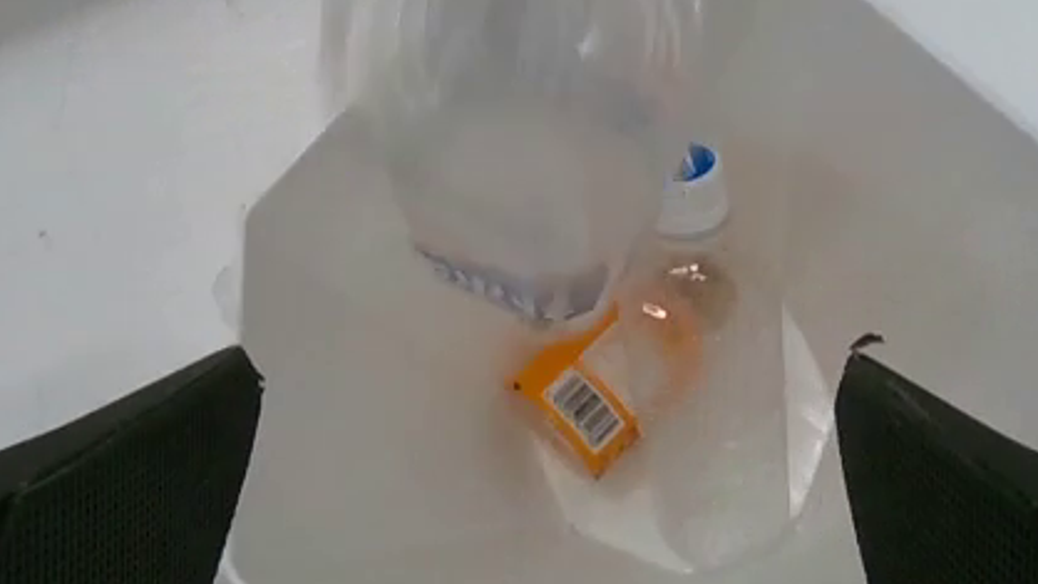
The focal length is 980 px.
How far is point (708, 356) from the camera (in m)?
0.50
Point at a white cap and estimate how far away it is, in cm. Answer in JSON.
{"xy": [696, 190], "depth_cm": 35.0}
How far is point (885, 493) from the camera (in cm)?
12.3
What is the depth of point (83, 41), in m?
0.58
